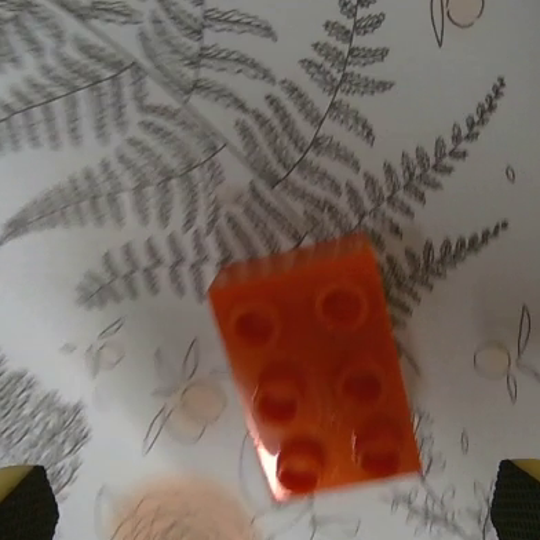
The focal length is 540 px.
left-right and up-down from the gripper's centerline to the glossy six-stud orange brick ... 7 mm to the right, 15 mm up
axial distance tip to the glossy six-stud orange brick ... 16 mm
